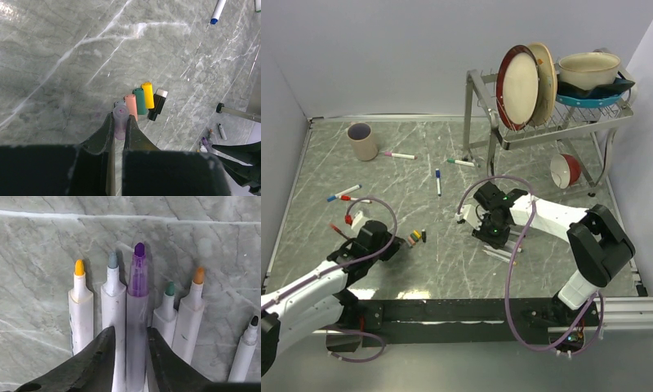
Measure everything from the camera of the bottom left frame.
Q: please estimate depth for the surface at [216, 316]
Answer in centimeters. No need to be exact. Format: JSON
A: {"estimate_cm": 16}
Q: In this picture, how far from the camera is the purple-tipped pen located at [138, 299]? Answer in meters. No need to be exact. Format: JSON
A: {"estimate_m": 0.14}
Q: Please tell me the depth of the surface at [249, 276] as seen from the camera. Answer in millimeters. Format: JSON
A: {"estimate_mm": 139}
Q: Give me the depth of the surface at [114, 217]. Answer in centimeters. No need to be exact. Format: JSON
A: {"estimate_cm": 13}
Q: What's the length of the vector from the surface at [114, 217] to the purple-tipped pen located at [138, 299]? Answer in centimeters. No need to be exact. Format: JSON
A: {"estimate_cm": 4}
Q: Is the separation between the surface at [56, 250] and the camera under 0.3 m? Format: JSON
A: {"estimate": true}
